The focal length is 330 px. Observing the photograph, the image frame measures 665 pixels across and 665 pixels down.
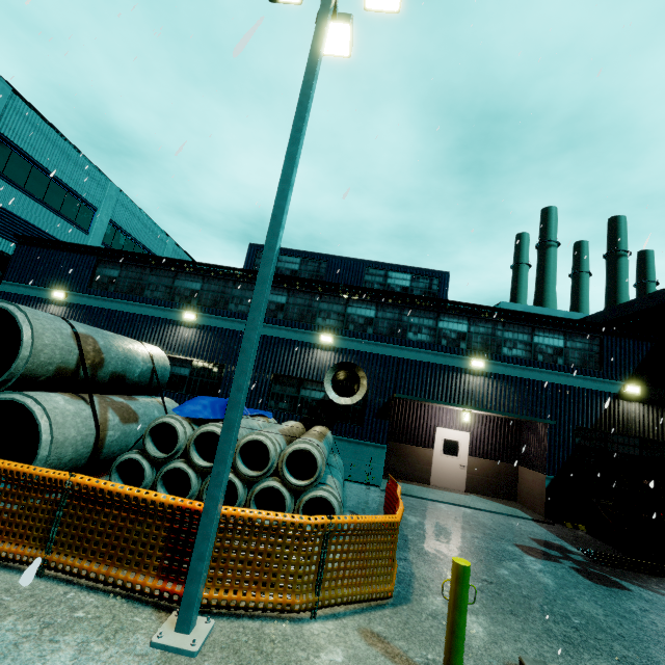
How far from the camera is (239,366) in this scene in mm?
4316

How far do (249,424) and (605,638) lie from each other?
27.4 feet

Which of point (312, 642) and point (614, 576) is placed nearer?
point (312, 642)

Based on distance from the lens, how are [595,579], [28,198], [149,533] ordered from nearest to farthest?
1. [149,533]
2. [595,579]
3. [28,198]

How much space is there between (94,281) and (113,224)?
12.2 meters

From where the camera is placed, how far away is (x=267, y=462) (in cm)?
890

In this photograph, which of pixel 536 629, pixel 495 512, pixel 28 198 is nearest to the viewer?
pixel 536 629

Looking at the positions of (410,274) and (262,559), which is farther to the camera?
(410,274)

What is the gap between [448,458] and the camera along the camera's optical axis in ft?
48.0

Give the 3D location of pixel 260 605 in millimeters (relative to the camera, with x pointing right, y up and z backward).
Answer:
(-989, -3736, -4555)

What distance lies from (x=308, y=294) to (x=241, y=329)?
3216 millimetres

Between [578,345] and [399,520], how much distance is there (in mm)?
12440

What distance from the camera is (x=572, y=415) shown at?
12.9m

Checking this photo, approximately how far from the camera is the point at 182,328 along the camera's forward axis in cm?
1424

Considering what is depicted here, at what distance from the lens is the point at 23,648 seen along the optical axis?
128 inches

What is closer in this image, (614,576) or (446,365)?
(614,576)

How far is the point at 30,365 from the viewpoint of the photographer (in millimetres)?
6871

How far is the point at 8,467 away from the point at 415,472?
44.3ft

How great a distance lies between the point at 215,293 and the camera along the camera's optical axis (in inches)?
578

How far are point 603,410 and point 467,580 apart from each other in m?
12.8

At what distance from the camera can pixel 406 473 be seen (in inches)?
573

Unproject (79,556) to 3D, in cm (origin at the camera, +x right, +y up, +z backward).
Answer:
(-332, -294, -436)

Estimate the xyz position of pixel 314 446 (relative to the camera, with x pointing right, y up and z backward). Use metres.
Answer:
(-0.42, -2.61, -7.62)
